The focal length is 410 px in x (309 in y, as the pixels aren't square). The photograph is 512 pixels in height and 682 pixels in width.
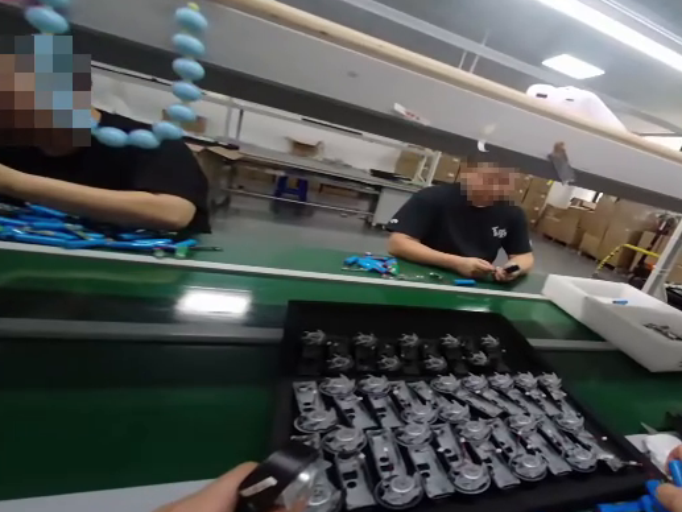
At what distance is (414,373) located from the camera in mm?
610

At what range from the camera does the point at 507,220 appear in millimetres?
1392

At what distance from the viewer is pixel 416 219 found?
1.36 meters

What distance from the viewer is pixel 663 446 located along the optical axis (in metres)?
0.42

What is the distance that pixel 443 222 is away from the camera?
4.501 ft

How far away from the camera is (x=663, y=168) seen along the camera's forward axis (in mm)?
322

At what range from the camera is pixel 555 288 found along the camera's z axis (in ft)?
3.42
